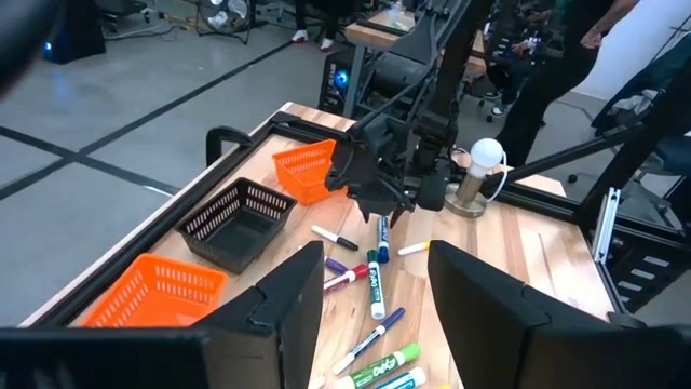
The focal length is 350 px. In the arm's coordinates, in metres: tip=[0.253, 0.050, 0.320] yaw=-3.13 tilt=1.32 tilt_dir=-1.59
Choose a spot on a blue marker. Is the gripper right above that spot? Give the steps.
Blue marker: at (396, 314)
Going straight down, the gripper lands: below the image
Error right in the image ~ 0.099 m
Error up in the image ~ 0.228 m
Image right, in the arm's axes = (cos(yaw), sin(yaw)) = (cos(-3.13), sin(-3.13)) = (-1.000, -0.012)
Image up, in the arm's axes = (-sin(yaw), cos(yaw)) = (0.012, -1.000)
Move = error right * image right + error up * image up = 0.099 * (-1.000, -0.012) + 0.228 * (0.012, -1.000) = (-0.096, -0.229) m
New position = tip + move = (0.253, 0.050) + (-0.096, -0.229) = (0.157, -0.179) m
Distance to move = sqrt((-0.096)**2 + (-0.229)**2) = 0.248 m
Lined up (within 0.02 m)? 0.248 >= 0.02, so no
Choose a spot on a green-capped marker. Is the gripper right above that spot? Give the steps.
Green-capped marker: at (378, 373)
Going straight down, the gripper lands: below the image
Error right in the image ~ 0.067 m
Error up in the image ~ 0.141 m
Image right, in the arm's axes = (cos(yaw), sin(yaw)) = (cos(-3.13), sin(-3.13)) = (-1.000, -0.012)
Image up, in the arm's axes = (-sin(yaw), cos(yaw)) = (0.012, -1.000)
Move = error right * image right + error up * image up = 0.067 * (-1.000, -0.012) + 0.141 * (0.012, -1.000) = (-0.065, -0.142) m
New position = tip + move = (0.253, 0.050) + (-0.065, -0.142) = (0.188, -0.092) m
Distance to move = sqrt((-0.065)**2 + (-0.142)**2) = 0.156 m
Lined up (within 0.02 m)? 0.156 >= 0.02, so no
